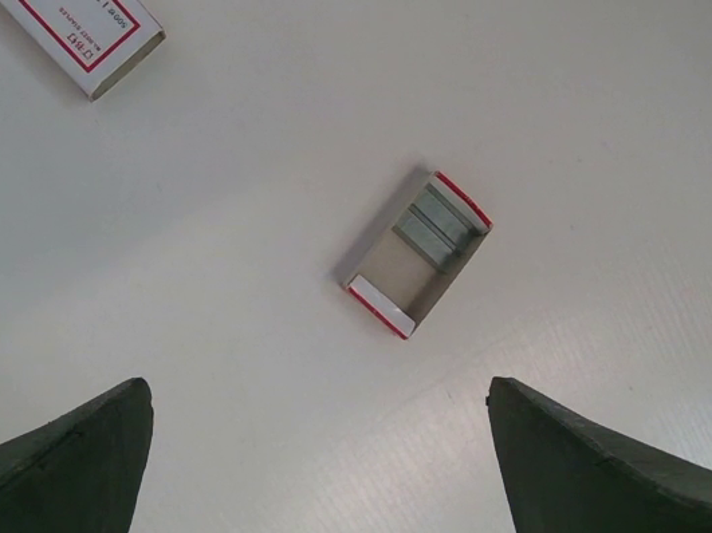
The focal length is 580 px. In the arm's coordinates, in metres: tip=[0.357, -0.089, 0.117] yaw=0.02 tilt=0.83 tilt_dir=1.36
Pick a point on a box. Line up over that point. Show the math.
Box: pixel (95, 34)
Where the gripper would land: (262, 345)
Gap right in the image: about -0.064 m
Gap up in the image: about 0.119 m
Image right, in the arm's axes = (cos(yaw), sin(yaw)) = (cos(0.02), sin(0.02)) = (1.000, 0.020)
Image up, in the arm's axes = (-sin(yaw), cos(yaw)) = (-0.020, 1.000)
Move = gap right * image right + gap up * image up = -0.064 * (1.000, 0.020) + 0.119 * (-0.020, 1.000) = (-0.066, 0.118) m
New position = tip + move = (0.357, -0.089) + (-0.066, 0.118) = (0.291, 0.029) m
Length of the move = sqrt((-0.066)^2 + 0.118^2) = 0.135 m
Lined up before the move (within 0.02 m)? 0.135 >= 0.02, so no
